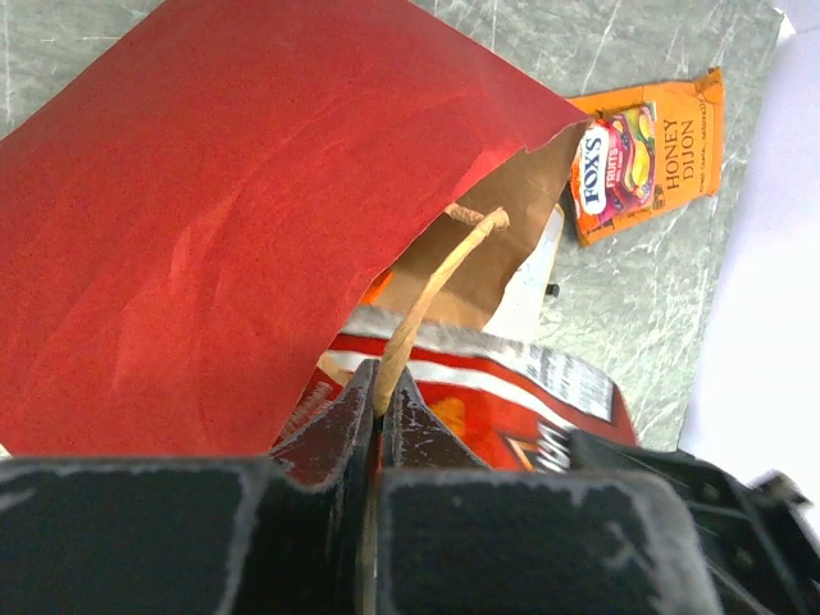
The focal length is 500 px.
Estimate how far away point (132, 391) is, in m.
0.193
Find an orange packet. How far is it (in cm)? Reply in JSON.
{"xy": [687, 118], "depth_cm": 63.9}
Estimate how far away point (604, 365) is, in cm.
70.3
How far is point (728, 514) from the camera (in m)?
0.202
